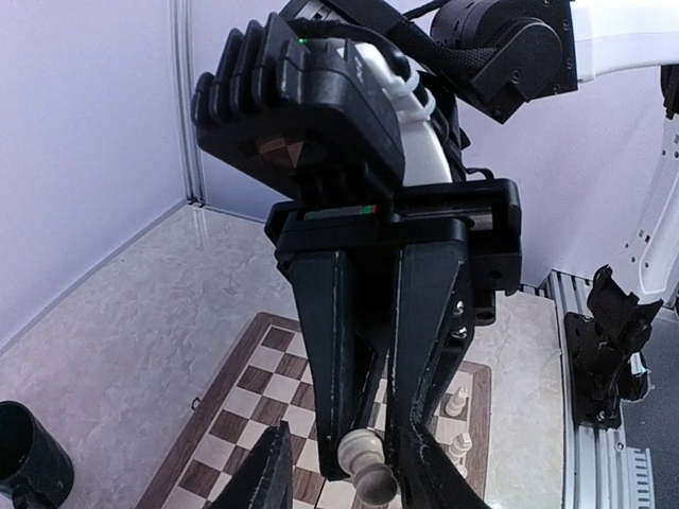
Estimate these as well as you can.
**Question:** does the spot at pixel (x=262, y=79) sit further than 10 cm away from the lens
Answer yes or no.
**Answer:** No

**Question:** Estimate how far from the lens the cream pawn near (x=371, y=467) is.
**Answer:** 9 cm

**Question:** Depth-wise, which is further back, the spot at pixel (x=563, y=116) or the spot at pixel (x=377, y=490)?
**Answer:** The spot at pixel (x=563, y=116)

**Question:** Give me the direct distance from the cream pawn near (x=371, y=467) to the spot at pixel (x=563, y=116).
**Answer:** 56 cm

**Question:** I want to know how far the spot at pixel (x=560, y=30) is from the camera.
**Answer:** 15 cm

